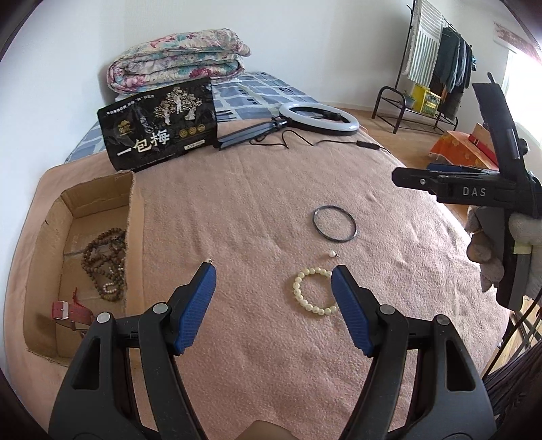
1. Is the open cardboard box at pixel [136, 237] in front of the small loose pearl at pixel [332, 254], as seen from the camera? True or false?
True.
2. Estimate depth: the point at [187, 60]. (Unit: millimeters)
About 761 mm.
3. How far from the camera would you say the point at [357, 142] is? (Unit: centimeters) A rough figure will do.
About 50 cm.
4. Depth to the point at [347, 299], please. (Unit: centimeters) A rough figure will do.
About 9 cm.
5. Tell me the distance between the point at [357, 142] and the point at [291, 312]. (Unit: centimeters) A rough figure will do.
About 47 cm.
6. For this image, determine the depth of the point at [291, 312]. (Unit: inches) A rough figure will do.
About 8 in.
